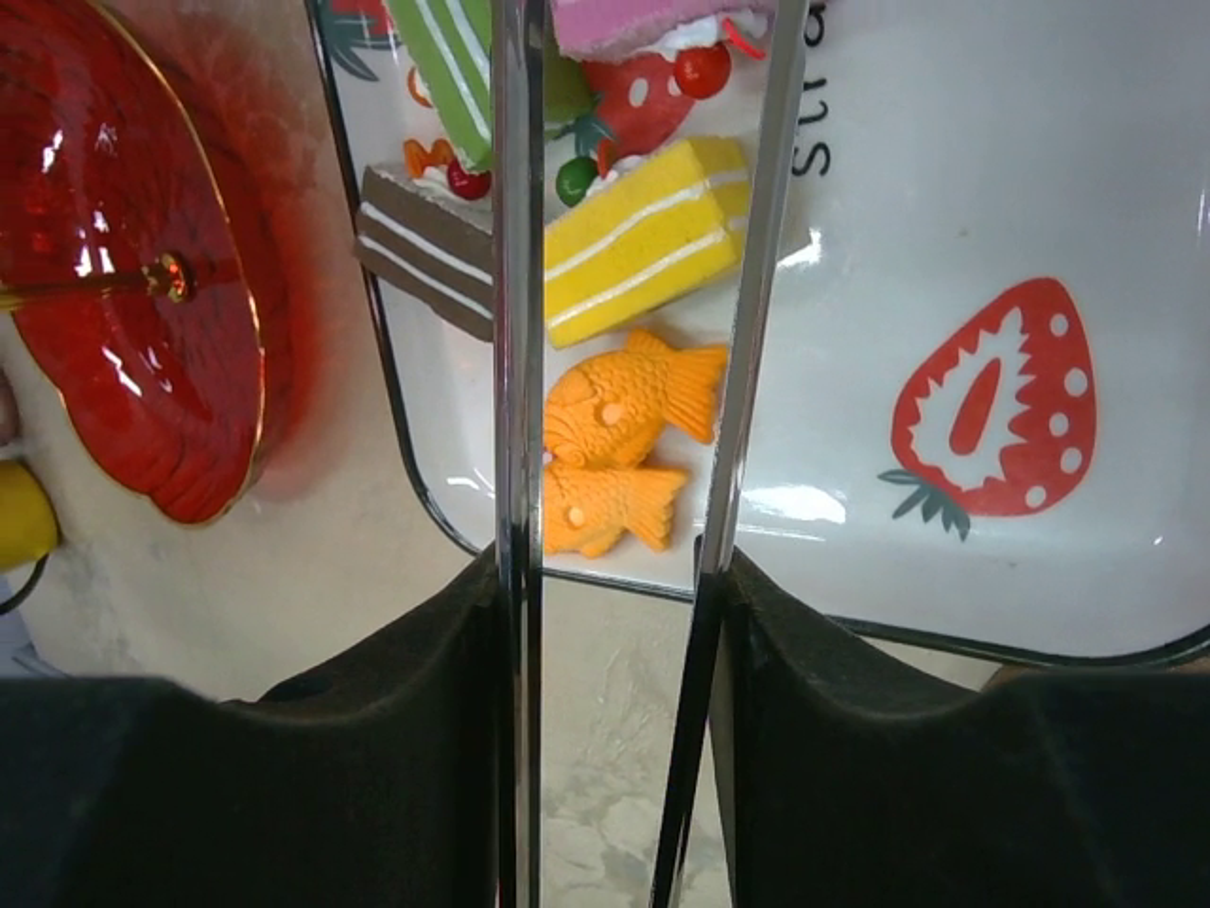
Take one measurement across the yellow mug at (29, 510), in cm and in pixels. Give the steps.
Real span ~ 6.8 cm
Opposite edges: (29, 471), (29, 560)
Apparent span = 560 - 471 = 89 px
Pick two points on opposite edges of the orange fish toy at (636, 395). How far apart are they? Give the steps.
Real span ~ 4.0 cm
Opposite edges: (636, 330), (636, 464)
Apparent span = 464 - 330 = 134 px
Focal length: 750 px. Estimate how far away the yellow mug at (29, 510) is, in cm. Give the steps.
Depth = focal length * real span / apparent span = 750 * 6.8 / 89 = 57.3 cm
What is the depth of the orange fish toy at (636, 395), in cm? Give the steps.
Depth = focal length * real span / apparent span = 750 * 4.0 / 134 = 22.4 cm
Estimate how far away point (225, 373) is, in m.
0.367
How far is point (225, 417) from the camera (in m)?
0.380
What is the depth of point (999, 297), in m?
0.173
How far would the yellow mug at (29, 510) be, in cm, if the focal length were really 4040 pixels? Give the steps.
Depth = focal length * real span / apparent span = 4040 * 6.8 / 89 = 308.7 cm
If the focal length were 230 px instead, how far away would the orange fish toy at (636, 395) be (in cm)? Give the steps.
Depth = focal length * real span / apparent span = 230 * 4.0 / 134 = 6.9 cm
